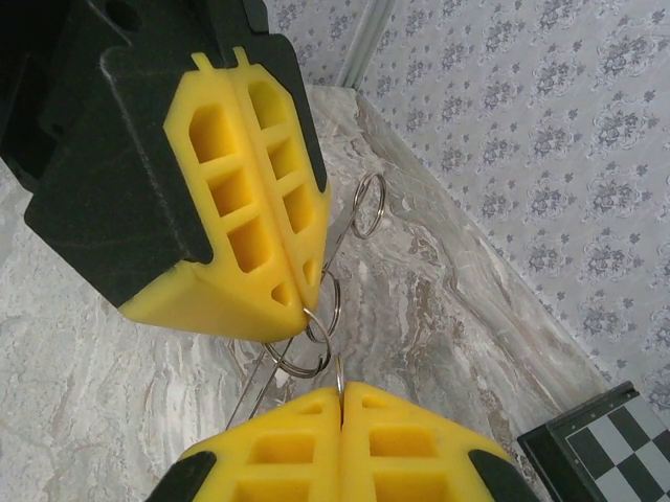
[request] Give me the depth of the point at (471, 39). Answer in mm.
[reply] 665 mm.
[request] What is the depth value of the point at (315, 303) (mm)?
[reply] 103 mm.
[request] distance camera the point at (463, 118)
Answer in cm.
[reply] 70.0 cm.
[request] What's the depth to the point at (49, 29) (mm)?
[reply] 73 mm.
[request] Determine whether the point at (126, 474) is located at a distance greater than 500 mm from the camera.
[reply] No.
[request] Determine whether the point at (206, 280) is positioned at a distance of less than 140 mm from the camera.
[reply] Yes.
